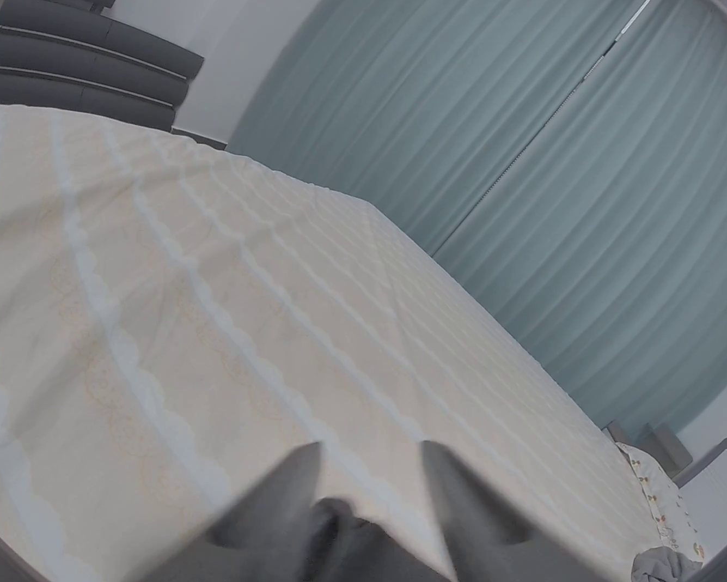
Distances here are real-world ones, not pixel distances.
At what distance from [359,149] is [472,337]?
125.0 centimetres

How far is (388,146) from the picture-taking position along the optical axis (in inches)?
54.20

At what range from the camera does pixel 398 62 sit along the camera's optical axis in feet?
4.191

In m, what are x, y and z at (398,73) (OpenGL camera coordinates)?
(0.183, 1.162, -1.288)

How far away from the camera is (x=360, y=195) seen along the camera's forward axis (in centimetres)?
148.0

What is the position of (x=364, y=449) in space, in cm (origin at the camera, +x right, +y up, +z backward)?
(0.0, -11.2, -18.2)

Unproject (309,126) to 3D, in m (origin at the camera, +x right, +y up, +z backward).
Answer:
(-0.324, 0.984, -1.547)

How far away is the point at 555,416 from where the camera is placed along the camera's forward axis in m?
0.560

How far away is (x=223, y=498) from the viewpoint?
10.5cm

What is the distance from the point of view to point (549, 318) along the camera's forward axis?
117.1 centimetres

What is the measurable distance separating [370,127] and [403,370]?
1.467 m

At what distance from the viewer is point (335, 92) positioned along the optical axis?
4.745ft

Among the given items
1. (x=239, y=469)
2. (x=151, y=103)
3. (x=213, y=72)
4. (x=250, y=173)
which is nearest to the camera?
(x=239, y=469)

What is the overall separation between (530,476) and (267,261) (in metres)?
0.411

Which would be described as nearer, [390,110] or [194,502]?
[194,502]

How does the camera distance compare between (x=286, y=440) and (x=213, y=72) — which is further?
(x=213, y=72)

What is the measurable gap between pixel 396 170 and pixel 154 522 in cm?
150.6

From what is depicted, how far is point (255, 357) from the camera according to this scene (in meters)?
0.187

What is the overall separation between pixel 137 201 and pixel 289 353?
20.6 centimetres

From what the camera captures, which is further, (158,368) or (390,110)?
(390,110)

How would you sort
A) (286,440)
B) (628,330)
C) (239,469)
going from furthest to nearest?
(628,330) > (286,440) > (239,469)

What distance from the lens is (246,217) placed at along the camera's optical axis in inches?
13.44

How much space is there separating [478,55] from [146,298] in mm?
1683
